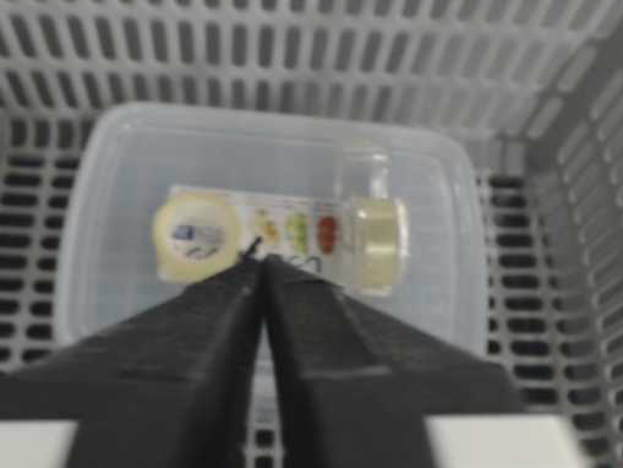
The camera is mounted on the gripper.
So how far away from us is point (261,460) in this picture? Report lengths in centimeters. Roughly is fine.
42
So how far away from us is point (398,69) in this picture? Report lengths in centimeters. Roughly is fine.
47
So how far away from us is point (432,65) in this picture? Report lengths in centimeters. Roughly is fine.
47
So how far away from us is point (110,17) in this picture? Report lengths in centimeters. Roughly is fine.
43
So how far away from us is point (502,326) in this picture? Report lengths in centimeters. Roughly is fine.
46
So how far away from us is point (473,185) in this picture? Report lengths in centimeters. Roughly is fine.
42
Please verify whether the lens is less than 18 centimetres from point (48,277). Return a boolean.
false
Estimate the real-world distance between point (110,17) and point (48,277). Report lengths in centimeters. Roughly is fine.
15
